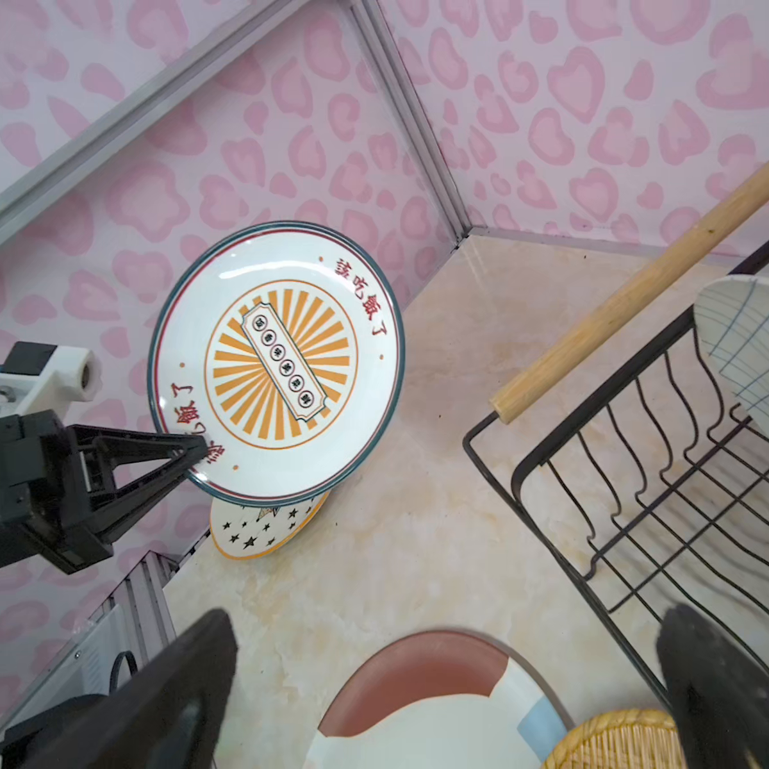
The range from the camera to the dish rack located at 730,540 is 33.4 cm.
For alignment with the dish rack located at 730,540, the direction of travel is right.
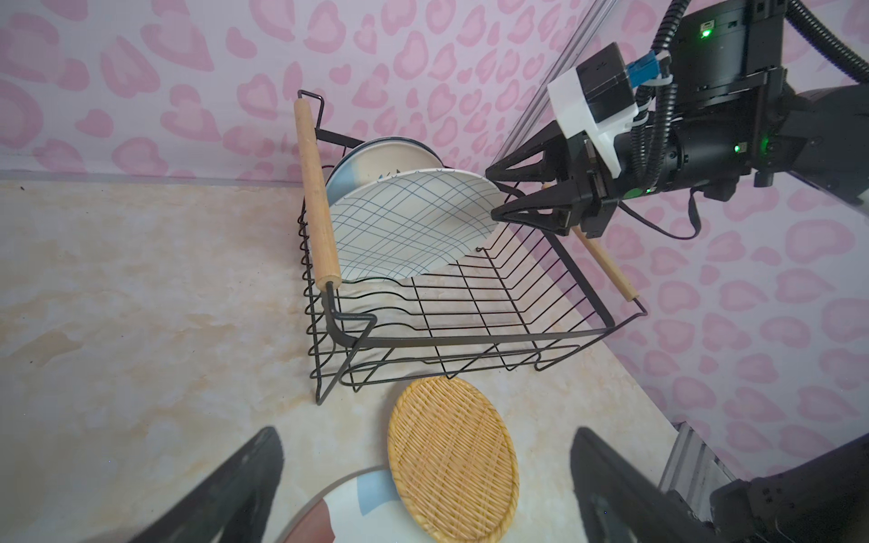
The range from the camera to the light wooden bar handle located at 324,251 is 21.7 cm.
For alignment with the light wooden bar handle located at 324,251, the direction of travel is left.
